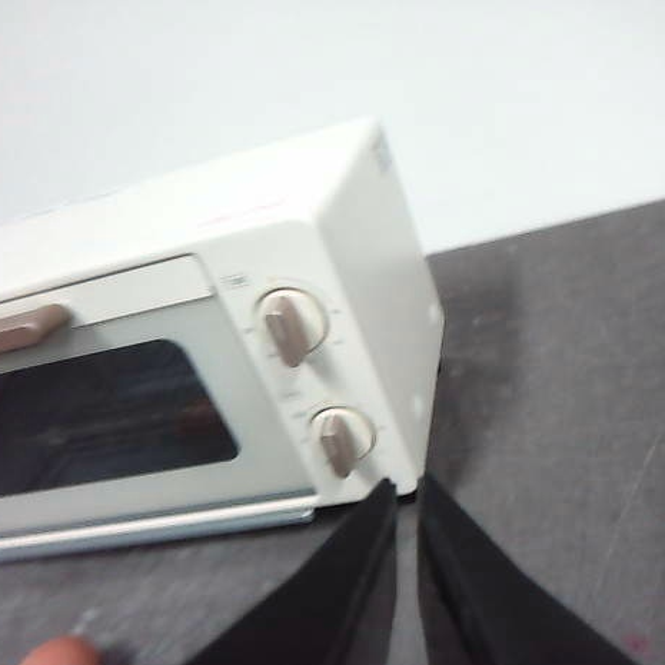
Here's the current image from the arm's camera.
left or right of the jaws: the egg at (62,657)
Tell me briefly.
left
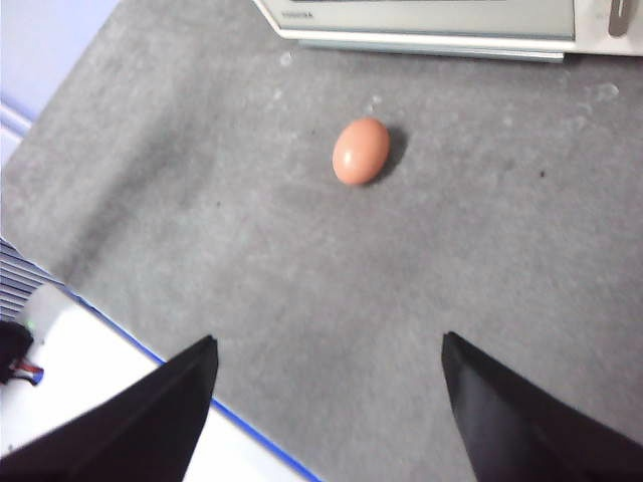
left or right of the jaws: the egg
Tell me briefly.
right
